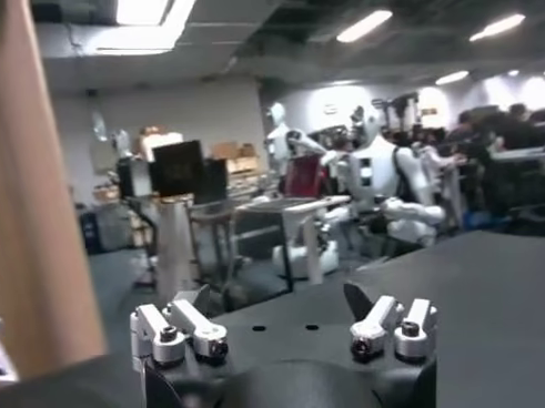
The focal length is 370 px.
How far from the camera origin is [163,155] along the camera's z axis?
7.227 ft

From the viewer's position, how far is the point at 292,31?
22.554 feet

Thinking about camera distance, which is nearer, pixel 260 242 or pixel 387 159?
pixel 387 159

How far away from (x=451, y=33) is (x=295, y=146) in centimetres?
555.7

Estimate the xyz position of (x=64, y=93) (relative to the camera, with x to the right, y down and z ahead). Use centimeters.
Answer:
(-365.4, -193.9, 628.3)

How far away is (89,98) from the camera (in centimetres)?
645.8

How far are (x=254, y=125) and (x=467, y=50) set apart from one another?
4.14 meters

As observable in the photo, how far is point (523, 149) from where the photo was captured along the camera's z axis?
3.37 m

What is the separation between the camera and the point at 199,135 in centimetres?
692.6

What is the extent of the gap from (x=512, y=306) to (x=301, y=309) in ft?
0.98

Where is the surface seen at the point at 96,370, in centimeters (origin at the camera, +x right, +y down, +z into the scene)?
(-24.6, 23.2, 49.6)

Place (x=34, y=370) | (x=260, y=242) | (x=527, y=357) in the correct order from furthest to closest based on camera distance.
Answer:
1. (x=260, y=242)
2. (x=34, y=370)
3. (x=527, y=357)

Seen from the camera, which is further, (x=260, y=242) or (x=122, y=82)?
(x=122, y=82)

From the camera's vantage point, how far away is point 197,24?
20.283 ft

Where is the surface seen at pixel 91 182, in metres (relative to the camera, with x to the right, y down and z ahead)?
(-3.408, -0.407, 6.749)

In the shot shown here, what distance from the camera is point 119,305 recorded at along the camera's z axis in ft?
10.39

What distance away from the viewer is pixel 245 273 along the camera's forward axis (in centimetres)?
356.2

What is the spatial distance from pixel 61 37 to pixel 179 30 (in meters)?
1.97

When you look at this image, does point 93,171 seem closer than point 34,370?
No

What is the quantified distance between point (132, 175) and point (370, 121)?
1886 millimetres

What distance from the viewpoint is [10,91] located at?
1379mm

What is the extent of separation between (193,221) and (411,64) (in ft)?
20.32

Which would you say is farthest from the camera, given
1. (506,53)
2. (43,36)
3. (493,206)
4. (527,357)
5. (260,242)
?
(506,53)
